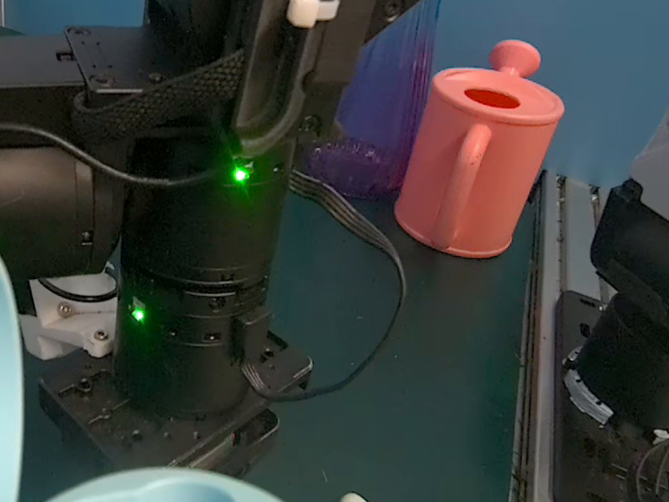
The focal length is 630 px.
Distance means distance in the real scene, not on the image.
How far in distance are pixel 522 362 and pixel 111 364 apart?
1.081ft

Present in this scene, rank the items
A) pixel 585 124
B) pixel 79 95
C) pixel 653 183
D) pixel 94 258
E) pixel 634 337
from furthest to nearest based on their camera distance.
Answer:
pixel 585 124 → pixel 634 337 → pixel 653 183 → pixel 94 258 → pixel 79 95

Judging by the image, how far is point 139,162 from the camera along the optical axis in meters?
0.192

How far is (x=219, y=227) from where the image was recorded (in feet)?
0.671

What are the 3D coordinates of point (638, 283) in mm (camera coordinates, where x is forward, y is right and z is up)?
(406, 153, -14)

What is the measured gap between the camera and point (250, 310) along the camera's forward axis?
23.5cm

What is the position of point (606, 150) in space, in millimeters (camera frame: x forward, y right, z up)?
(725, 250, 95)

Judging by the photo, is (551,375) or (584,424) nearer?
(584,424)

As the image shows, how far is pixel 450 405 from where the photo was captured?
448 mm

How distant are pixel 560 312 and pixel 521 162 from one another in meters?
0.106

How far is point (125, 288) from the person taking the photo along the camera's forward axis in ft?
0.742

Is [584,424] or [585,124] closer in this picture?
[584,424]

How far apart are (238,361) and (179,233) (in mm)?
63

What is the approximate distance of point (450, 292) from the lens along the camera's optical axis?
1.778 ft

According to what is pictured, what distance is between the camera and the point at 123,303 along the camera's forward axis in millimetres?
229

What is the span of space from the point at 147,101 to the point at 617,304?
0.344 meters

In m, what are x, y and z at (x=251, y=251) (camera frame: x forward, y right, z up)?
(0.217, -0.029, -0.001)

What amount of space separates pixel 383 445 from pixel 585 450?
4.60 inches

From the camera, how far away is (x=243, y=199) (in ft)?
0.668

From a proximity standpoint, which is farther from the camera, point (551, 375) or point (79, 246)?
point (551, 375)

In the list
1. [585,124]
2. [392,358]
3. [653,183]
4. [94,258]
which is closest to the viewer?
[94,258]

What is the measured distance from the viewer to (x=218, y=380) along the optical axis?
242 mm

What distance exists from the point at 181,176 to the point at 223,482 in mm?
123
